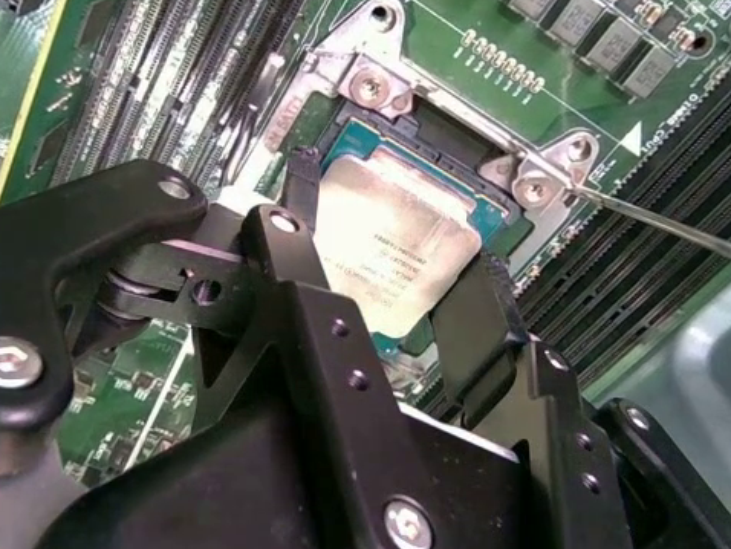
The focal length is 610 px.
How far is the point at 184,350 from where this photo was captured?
0.178 meters

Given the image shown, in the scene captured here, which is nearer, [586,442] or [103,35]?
[586,442]

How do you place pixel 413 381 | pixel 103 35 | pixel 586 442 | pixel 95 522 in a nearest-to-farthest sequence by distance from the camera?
pixel 95 522 → pixel 586 442 → pixel 103 35 → pixel 413 381

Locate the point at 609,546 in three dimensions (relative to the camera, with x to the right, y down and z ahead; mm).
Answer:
(30, 33, 75)

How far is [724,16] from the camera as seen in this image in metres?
0.130

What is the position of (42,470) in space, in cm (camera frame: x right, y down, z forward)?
(-3.4, 2.0, 6.2)

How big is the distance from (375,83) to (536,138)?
1.62 inches

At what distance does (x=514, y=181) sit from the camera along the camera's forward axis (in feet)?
0.472

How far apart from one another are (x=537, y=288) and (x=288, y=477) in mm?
115

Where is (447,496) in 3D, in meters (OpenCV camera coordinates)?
(0.010, 0.028, 0.077)

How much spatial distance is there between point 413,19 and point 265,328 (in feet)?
0.253

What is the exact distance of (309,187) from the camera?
0.127 m

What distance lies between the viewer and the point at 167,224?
9.6cm

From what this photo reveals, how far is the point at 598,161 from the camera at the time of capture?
148 millimetres

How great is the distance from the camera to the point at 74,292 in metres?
0.082

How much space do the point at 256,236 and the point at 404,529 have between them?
58 millimetres

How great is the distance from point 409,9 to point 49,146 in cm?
8.1

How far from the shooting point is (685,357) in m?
0.174

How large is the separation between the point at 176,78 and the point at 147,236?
2.16 inches

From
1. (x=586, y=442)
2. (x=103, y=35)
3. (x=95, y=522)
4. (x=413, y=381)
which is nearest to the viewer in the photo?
(x=95, y=522)

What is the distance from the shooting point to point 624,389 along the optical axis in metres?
0.185

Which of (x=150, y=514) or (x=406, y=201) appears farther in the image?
(x=406, y=201)

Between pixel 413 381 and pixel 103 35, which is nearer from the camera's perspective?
pixel 103 35
